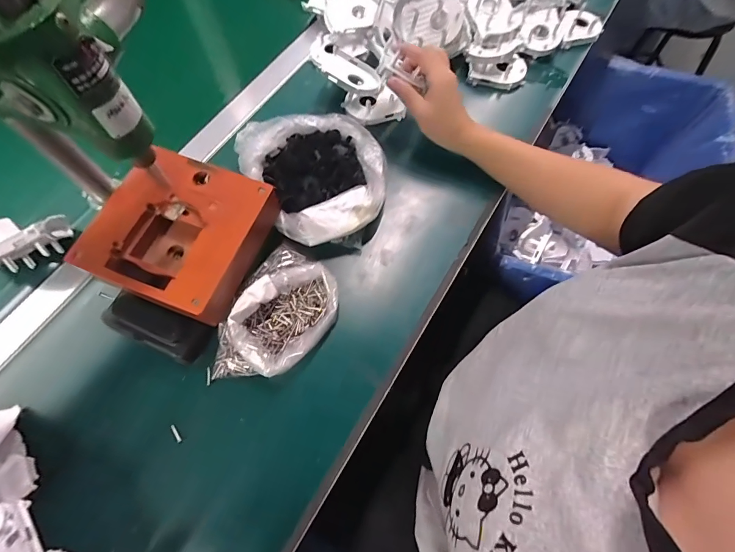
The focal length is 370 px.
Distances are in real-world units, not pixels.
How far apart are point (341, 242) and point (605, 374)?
283 mm

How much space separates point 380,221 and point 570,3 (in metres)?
0.452

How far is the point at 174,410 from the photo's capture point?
0.371m

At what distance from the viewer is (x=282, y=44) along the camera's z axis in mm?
946

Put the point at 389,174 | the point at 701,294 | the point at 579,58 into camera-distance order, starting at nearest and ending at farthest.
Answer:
the point at 701,294
the point at 389,174
the point at 579,58

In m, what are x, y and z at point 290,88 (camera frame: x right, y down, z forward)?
(-0.109, -0.267, 0.534)

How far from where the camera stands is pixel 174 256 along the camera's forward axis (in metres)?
0.403

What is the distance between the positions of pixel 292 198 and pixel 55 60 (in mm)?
238

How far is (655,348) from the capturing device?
0.729 ft

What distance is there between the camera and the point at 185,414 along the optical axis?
374 mm

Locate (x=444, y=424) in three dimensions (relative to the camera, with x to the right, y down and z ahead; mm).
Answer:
(74, 143, 363)

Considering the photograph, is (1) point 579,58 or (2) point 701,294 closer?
(2) point 701,294

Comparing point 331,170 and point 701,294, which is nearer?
point 701,294

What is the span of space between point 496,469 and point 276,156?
15.73 inches

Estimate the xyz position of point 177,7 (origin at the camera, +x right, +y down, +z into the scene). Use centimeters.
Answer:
(-44.8, -63.4, 88.6)

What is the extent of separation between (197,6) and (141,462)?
96.9 cm

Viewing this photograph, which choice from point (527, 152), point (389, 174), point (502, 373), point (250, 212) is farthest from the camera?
point (389, 174)

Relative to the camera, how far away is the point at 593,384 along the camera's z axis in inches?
9.57

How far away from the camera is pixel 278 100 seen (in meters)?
0.543

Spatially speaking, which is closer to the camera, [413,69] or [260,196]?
[260,196]

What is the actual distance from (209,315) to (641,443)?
359 millimetres

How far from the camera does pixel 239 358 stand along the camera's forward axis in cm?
38.0

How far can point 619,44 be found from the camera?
985 mm
